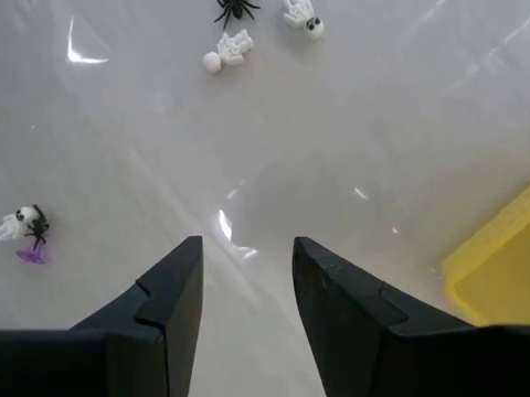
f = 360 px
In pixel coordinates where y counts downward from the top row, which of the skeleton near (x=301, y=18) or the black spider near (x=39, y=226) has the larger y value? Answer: the black spider
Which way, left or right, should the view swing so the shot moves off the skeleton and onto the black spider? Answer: left
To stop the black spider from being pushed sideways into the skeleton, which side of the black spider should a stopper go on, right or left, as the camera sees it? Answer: right
